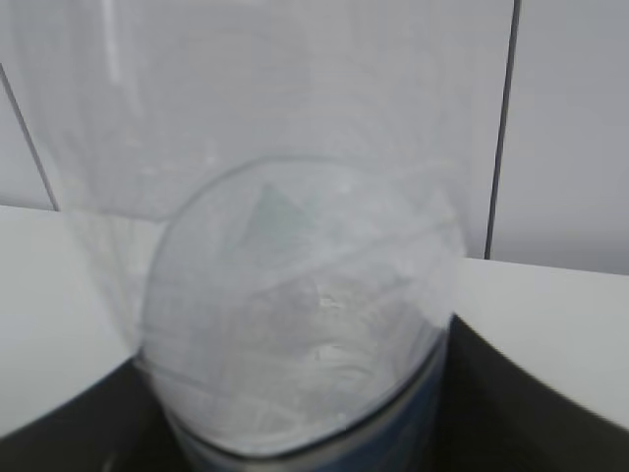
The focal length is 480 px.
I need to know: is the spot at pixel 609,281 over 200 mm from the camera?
yep
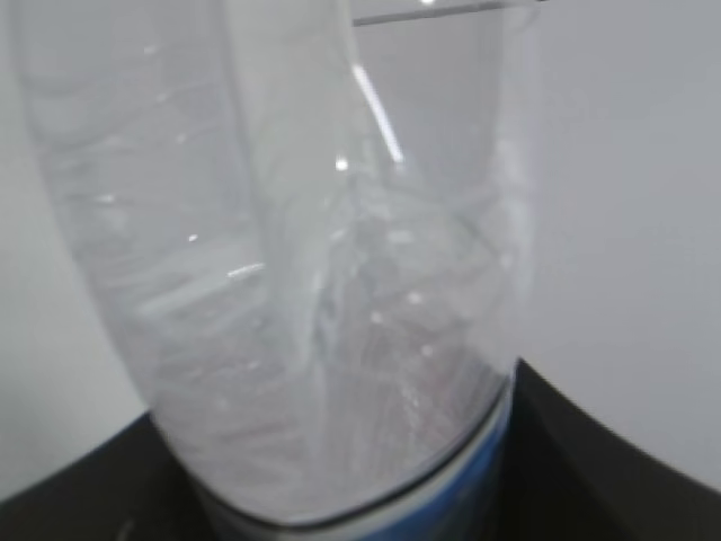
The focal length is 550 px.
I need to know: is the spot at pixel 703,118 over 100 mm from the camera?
yep
